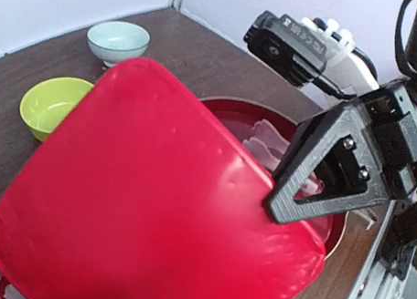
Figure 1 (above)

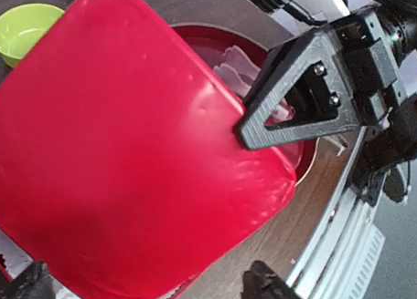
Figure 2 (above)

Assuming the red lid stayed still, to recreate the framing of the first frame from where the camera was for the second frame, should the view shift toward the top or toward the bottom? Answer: toward the top
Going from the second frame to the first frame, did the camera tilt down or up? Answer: up
